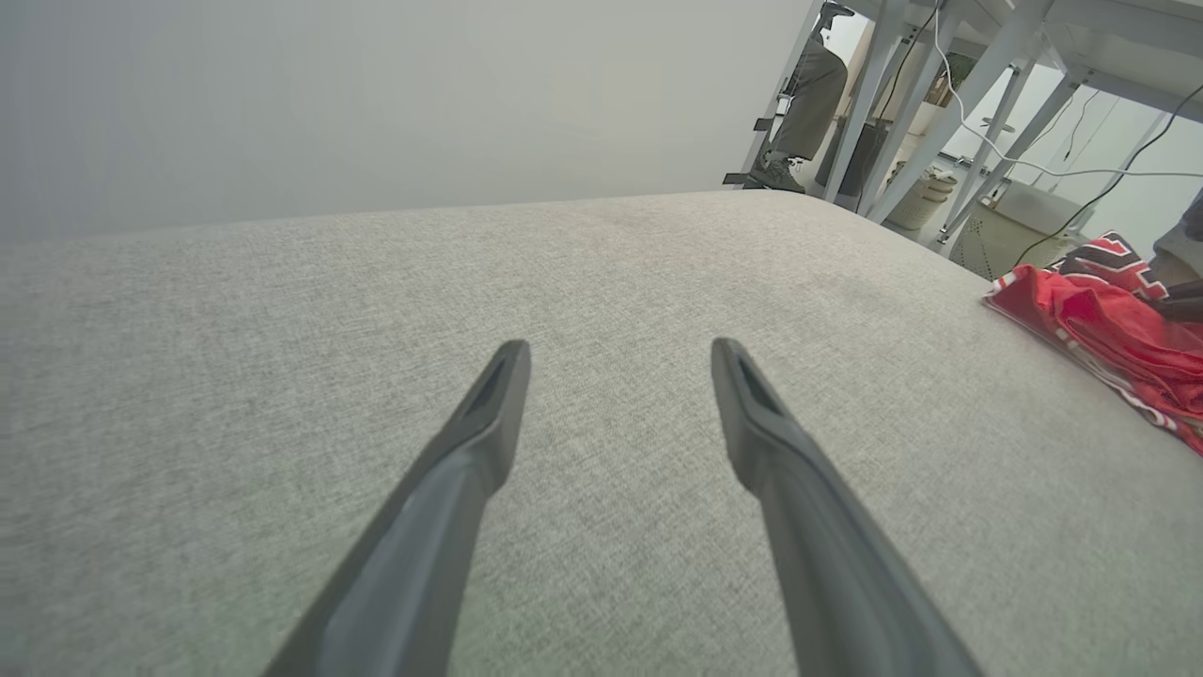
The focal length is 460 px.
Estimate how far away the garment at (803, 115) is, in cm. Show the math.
Physical size ≈ 32.1 cm
Endpoints: (787, 156), (829, 51)
Apparent size = √((829 − 787)² + (156 − 51)²) = 113 px
Depth = focal length × physical size ÷ apparent size = 460 × 32.1 ÷ 113 = 130.7 cm
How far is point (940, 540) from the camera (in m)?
0.145
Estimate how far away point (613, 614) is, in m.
0.102
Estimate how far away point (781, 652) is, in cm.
10.5
